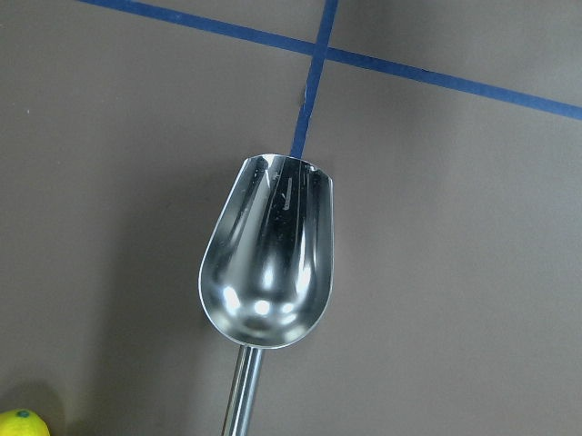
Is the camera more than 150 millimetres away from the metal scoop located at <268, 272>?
Yes
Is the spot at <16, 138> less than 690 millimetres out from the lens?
Yes
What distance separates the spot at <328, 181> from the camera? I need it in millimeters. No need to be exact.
335
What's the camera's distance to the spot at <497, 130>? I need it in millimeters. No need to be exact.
347
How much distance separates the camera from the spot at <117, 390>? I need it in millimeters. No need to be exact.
348
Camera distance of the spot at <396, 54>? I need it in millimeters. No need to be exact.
344
